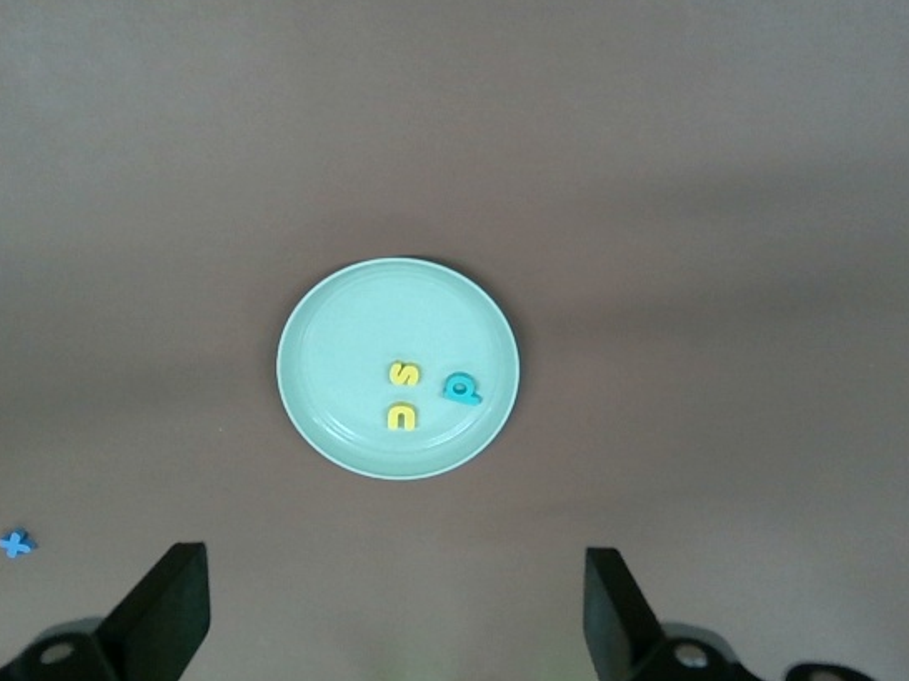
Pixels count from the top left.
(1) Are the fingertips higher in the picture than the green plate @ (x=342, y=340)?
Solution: No.
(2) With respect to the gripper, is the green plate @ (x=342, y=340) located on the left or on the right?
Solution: Left, as far as I can tell.
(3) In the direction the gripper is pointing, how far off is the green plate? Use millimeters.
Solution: Roughly 378 millimeters ahead of the tips.
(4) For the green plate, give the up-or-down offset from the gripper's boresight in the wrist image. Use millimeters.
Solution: Offset is 5 millimeters up.
